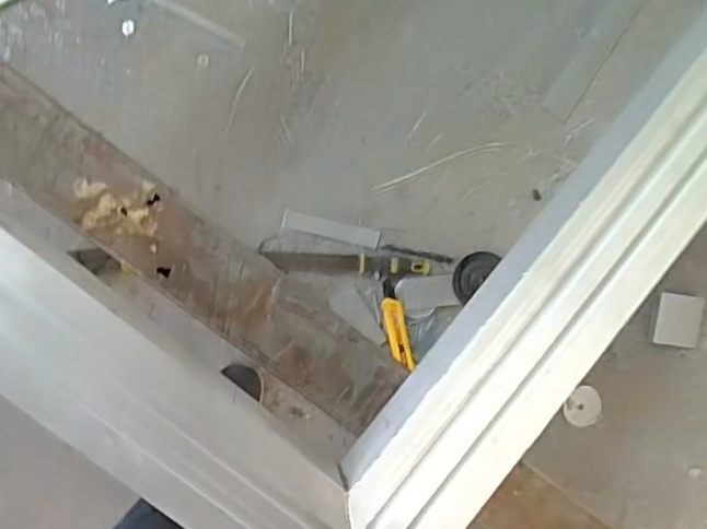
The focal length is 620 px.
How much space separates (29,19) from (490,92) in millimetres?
747

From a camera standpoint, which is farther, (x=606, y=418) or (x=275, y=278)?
(x=606, y=418)

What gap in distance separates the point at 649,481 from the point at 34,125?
110.7cm

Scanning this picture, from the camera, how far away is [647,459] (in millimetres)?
1097

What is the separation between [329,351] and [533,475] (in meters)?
0.238

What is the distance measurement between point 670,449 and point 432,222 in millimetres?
598

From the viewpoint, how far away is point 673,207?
0.548 metres

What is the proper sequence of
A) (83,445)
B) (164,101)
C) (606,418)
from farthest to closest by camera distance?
(606,418) → (164,101) → (83,445)

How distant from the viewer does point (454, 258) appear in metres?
1.030

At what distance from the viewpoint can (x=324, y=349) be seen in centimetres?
57.7

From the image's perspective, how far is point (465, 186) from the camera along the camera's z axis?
3.387 ft

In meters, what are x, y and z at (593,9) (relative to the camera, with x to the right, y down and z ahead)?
(0.402, -0.428, 1.032)

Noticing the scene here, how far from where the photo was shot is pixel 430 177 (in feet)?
3.363

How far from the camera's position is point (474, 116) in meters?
1.033

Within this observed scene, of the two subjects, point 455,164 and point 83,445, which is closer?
point 83,445

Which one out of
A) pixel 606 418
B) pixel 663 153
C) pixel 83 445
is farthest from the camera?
pixel 606 418

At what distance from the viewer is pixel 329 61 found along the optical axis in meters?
1.008

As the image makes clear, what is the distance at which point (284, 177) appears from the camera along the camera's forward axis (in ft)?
3.328

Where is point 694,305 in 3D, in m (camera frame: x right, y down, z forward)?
(0.578, 0.070, 1.046)

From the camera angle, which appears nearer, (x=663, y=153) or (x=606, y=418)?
(x=663, y=153)

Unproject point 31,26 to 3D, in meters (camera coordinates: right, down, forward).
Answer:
(-0.503, -0.371, 0.961)

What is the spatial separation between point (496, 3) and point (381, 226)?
1.356 feet

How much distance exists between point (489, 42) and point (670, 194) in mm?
569
